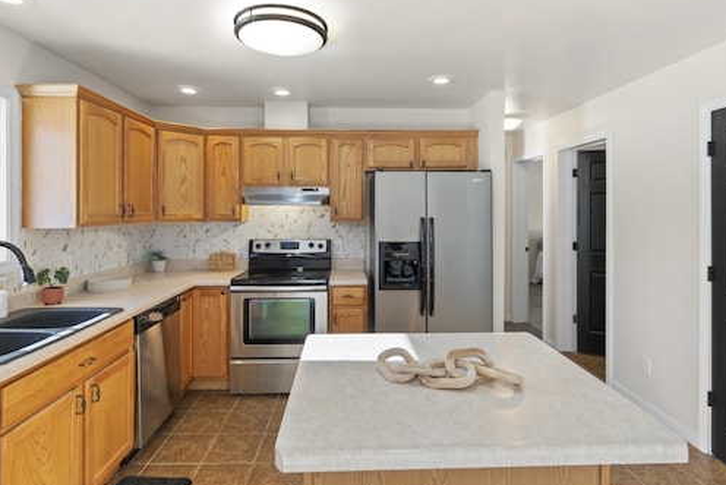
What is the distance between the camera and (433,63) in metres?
2.79

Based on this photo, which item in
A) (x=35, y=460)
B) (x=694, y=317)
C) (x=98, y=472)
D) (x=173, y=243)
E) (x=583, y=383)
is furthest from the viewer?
(x=173, y=243)

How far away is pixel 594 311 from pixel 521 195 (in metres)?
1.63

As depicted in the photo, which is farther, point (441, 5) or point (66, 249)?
point (66, 249)

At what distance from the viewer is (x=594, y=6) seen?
6.48ft

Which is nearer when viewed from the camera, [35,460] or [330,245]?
[35,460]

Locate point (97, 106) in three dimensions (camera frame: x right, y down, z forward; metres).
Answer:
(-1.61, -0.83, 2.55)

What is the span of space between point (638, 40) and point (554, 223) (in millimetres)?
2253

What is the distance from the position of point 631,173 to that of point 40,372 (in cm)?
372

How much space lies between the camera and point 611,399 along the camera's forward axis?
1266 millimetres

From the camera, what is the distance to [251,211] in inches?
159

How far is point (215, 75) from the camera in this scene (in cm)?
306

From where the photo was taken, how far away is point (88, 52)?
2.59 meters

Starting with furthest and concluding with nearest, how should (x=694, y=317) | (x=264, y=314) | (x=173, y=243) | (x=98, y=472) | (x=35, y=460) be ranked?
(x=173, y=243)
(x=264, y=314)
(x=694, y=317)
(x=98, y=472)
(x=35, y=460)

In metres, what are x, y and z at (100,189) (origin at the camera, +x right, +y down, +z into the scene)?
(-1.62, -0.33, 2.62)

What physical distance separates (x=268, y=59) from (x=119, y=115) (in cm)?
107

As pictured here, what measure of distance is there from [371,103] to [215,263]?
2042mm

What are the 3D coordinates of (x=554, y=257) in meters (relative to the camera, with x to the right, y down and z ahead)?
(1.93, 0.14, 4.35)

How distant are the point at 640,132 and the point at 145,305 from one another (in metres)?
3.53

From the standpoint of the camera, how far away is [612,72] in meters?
2.92

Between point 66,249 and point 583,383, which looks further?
point 66,249

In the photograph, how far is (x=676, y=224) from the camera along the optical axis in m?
2.77

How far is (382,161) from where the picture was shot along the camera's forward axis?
3.77 metres
